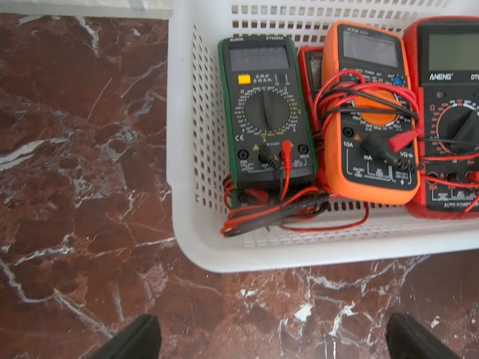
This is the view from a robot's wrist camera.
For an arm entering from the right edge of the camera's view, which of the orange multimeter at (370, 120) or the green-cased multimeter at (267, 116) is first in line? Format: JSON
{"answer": "the orange multimeter"}
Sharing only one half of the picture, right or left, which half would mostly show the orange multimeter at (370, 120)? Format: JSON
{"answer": "right"}
